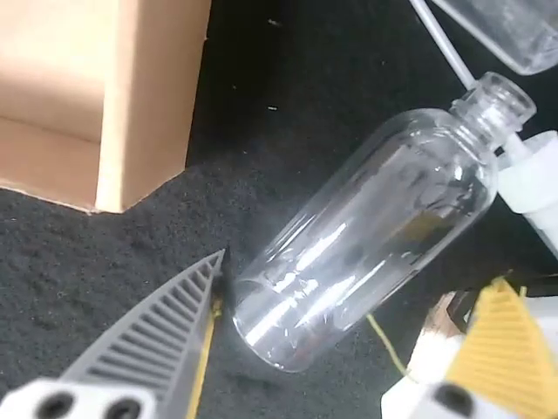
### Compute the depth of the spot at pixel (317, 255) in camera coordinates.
146 millimetres

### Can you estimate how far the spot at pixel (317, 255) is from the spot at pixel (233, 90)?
75 millimetres

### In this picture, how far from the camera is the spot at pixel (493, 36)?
127 millimetres

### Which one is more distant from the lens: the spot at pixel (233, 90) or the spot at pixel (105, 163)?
The spot at pixel (233, 90)

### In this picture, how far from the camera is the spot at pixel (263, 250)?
174 millimetres

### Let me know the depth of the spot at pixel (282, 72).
156 millimetres

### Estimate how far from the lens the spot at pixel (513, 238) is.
152 millimetres

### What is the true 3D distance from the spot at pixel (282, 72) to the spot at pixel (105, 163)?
78 millimetres

